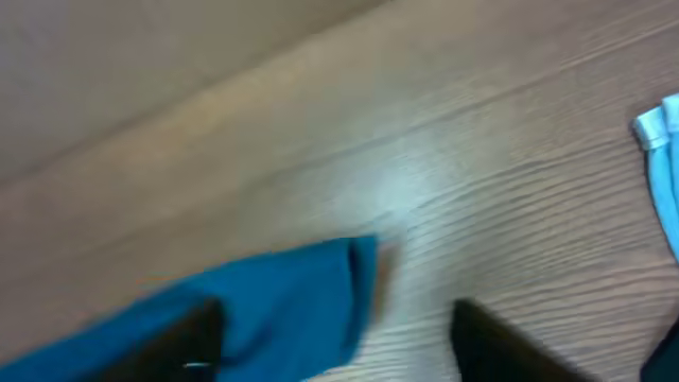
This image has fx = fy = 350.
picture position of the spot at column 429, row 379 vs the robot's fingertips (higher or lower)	lower
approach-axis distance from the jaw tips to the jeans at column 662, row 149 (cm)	25
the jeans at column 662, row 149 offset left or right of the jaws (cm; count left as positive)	-31
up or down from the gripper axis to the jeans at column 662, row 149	down
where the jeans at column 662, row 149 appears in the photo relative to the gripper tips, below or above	above
